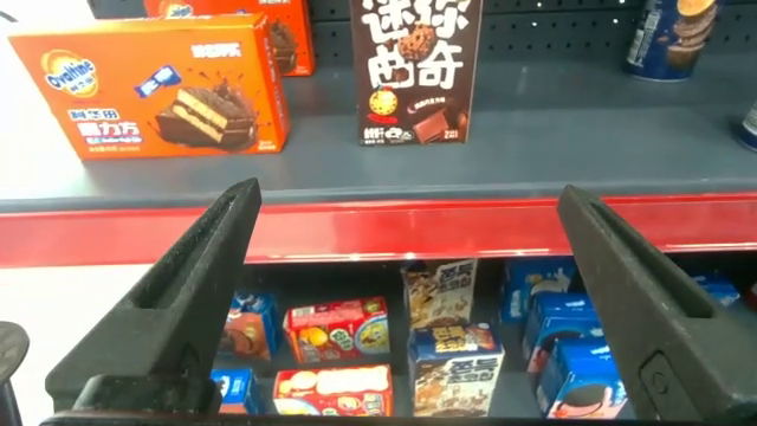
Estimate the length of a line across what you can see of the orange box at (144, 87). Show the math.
Physical size: about 18.3 cm
Edge pixels: (41, 92), (279, 82)
Size in the image = sqrt((279 - 41)^2 + (92 - 82)^2) = 238 px
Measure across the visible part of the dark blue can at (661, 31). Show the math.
Physical size: about 6.9 cm
Edge pixels: (639, 23), (703, 47)
Size in the image = sqrt((703 - 639)^2 + (47 - 23)^2) = 68 px
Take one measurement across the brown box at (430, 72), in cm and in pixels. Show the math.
Physical size: about 8.8 cm
Edge pixels: (356, 72), (474, 72)
Size in the image = 474 - 356 = 118 px
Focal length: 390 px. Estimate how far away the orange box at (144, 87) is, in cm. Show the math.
Depth = focal length * physical size / size in the image = 390 * 18.3 / 238 = 30.0 cm
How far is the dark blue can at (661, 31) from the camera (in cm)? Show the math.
Depth = focal length * physical size / size in the image = 390 * 6.9 / 68 = 39.6 cm
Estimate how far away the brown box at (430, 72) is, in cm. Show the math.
Depth = focal length * physical size / size in the image = 390 * 8.8 / 118 = 29.1 cm
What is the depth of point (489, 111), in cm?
37.7
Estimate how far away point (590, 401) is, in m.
0.492
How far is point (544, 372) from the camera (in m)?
0.536
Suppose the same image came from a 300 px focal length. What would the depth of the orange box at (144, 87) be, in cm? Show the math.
Depth = focal length * physical size / size in the image = 300 * 18.3 / 238 = 23.1 cm
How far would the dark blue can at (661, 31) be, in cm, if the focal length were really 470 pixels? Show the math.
Depth = focal length * physical size / size in the image = 470 * 6.9 / 68 = 47.7 cm
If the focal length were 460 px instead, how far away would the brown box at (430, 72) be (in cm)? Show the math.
Depth = focal length * physical size / size in the image = 460 * 8.8 / 118 = 34.3 cm
